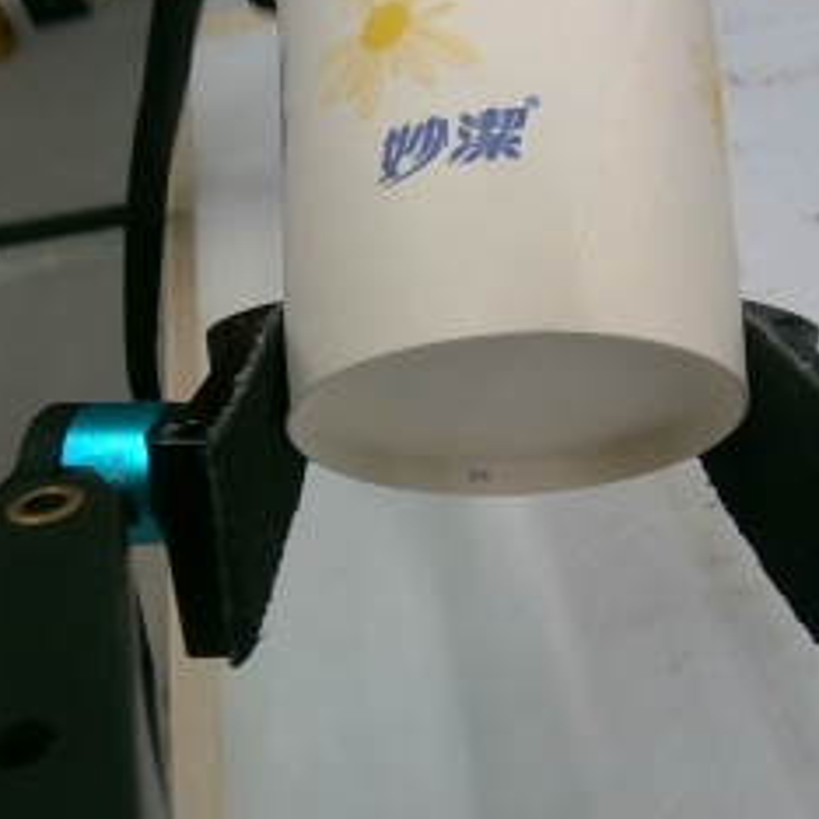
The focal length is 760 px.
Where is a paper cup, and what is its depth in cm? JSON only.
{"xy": [512, 320], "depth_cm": 7.2}
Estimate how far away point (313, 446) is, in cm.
9.9
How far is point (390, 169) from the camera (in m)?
0.077
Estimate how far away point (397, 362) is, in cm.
7.8
